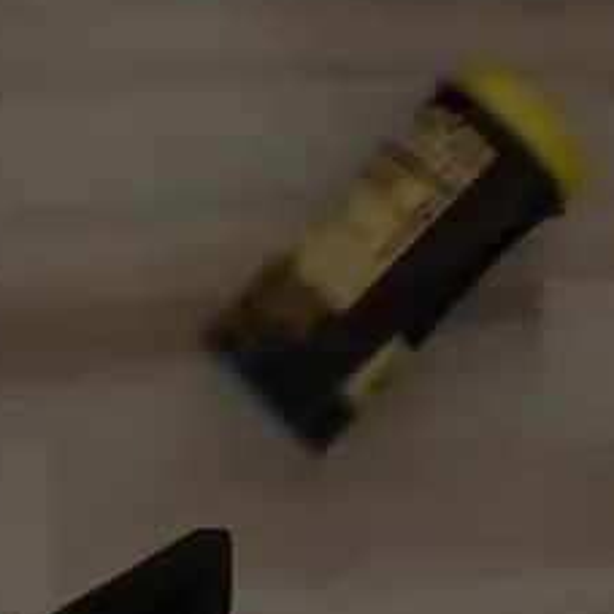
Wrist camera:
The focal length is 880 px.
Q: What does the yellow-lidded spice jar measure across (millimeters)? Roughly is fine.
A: 41 millimeters.
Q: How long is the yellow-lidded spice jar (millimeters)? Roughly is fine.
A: 110 millimeters.
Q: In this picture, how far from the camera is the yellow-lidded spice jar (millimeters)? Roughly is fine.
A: 230 millimeters.
